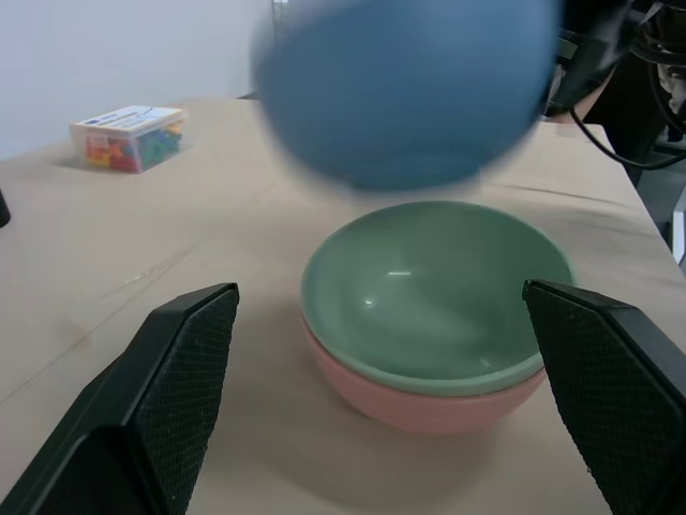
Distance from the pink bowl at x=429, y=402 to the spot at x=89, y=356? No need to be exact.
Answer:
23 centimeters
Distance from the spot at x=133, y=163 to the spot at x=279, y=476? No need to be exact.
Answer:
48 centimeters
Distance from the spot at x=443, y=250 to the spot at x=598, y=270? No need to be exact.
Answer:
16 centimeters
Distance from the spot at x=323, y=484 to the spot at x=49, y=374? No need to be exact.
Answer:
19 centimeters
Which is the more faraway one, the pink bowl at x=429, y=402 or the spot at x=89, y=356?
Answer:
the spot at x=89, y=356
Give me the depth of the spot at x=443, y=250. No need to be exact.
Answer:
26 centimeters
